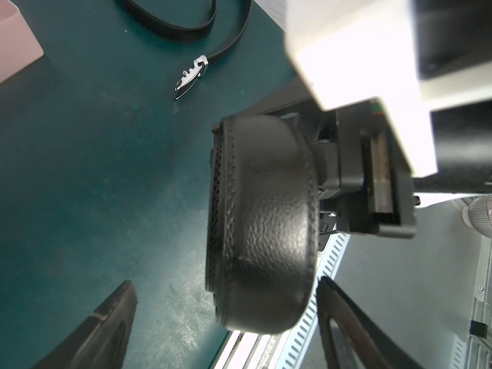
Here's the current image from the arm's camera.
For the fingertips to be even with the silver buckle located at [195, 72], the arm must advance 35 cm.
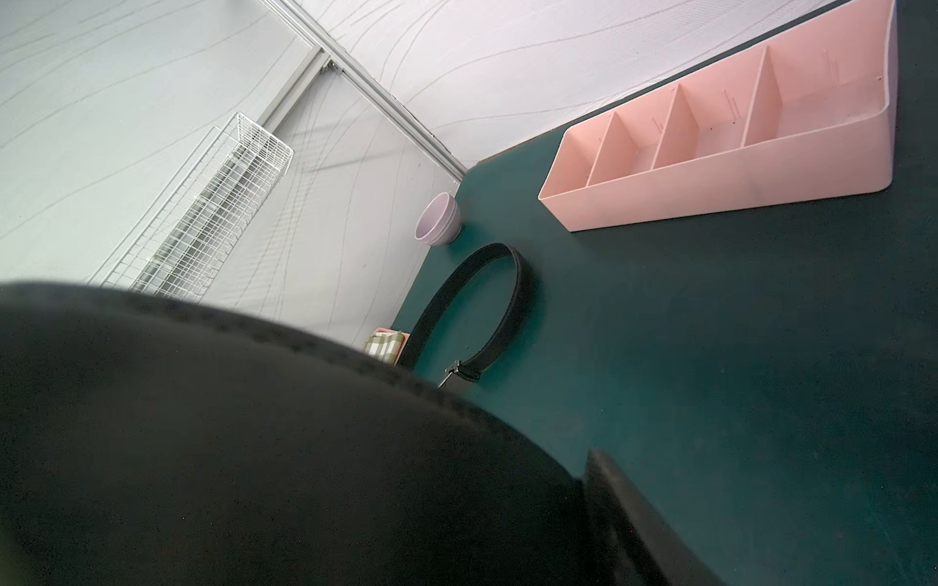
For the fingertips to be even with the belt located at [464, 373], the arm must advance 29 cm.
